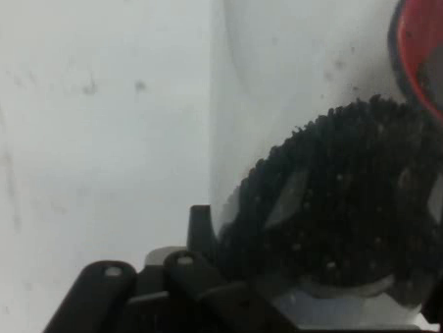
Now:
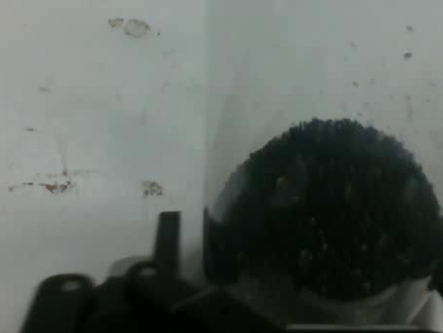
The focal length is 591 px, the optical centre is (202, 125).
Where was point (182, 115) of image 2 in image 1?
[156, 43]
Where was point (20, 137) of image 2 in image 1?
[66, 66]
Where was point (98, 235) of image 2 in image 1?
[113, 112]
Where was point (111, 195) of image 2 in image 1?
[118, 92]
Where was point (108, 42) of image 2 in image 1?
[110, 3]
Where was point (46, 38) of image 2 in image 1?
[74, 6]
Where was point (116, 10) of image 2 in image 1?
out of view
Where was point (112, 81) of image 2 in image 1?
[114, 27]
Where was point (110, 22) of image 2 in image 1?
out of view
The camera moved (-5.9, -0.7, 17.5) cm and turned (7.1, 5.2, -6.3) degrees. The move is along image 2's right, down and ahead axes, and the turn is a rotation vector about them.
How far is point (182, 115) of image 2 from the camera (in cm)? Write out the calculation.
In image 1: (156, 43)
Lens distortion: small
With the camera's turn undone = (156, 43) rotated by (-7.1, -5.2, 6.3) degrees = (108, 109)
Shift in x = 108 − 182 = -74 px
Pixels from centre = 108 − 202 = -94 px
Depth = (focal length × move right − pixels from centre × move ahead) / shift = (591 × (-5.9) − (-94) × 17.5) / (-74) = (-3486.9 − (-1645)) / (-74) = -1841.9 / (-74) = 24.9 cm
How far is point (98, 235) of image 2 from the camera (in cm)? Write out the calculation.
In image 1: (113, 112)
Lens distortion: small
With the camera's turn undone = (113, 112) rotated by (-7.1, -5.2, 6.3) degrees = (55, 173)
Shift in y = 173 − 235 = -62 px
Pixels from centre = 173 − 125 = 48 px
Depth = (focal length × move down − pixels from centre × move ahead) / shift = (591 × (-0.7) − 48 × 17.5) / (-62) = (-413.7 − 840) / (-62) = -1253.7 / (-62) = 20.2 cm
